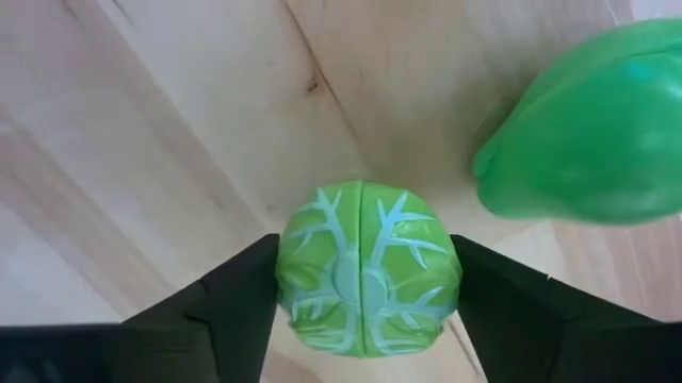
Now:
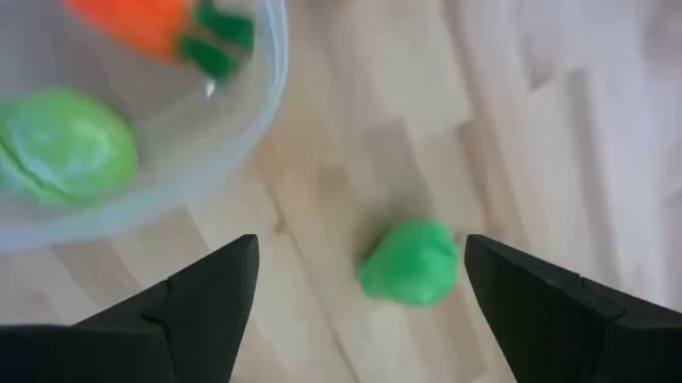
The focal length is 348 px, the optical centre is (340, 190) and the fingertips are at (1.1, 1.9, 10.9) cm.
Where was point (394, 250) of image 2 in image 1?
[563, 90]
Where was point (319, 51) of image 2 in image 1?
out of view
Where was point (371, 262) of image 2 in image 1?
[500, 134]
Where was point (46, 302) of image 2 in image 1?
out of view
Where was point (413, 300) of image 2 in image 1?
[608, 210]
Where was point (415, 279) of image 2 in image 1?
[628, 156]
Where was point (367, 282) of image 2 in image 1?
[491, 180]
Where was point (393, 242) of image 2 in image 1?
[556, 81]
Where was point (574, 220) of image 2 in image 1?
out of view
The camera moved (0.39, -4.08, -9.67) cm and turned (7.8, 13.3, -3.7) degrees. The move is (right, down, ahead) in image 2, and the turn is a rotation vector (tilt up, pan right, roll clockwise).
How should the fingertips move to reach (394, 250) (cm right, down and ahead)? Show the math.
Match in image 1: (563, 90)
Lens distortion: small
Corrected for the turn = (563, 90) rotated by (-7.8, -13.3, 3.7) degrees = (462, 158)
Disparity in y = 158 - 250 = -92 px
Pixels from centre = 158 - 190 = -32 px
Depth = (focal length * move down - pixels from centre * move ahead) / disparity = (348 * (-4.08) - (-32) * (-9.67)) / (-92) = (-1419.84 - 309.44) / (-92) = -1729.28 / (-92) = 18.8 cm
Right of the camera = (x - centre x) * depth / focal length = (394 - 340) * 18.8 / 348 = 2.9 cm
Down from the camera = (y - centre y) * depth / focal length = (250 - 190) * 18.8 / 348 = 3.2 cm
From the fingertips = (right, down, depth) - fingertips = (2.9, 3.2, 18.8) - (1.1, 1.9, 10.9) = (1.8, 1.3, 7.9) cm
Between the fingers? no
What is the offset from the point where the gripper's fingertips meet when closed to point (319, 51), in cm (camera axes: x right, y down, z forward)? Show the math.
Match in image 1: out of view, so can't triangulate
Depth by eye ~ 18.6 cm
Right of the camera = (x - centre x) * depth / focal length = (319 - 340) * 18.6 / 348 = -1.1 cm
Down from the camera = (y - centre y) * depth / focal length = (51 - 190) * 18.6 / 348 = -7.4 cm
From the fingertips = (right, down, depth) - fingertips = (-1.1, -7.4, 18.6) - (1.1, 1.9, 10.9) = (-2.2, -9.3, 7.7) cm
Between the fingers? no
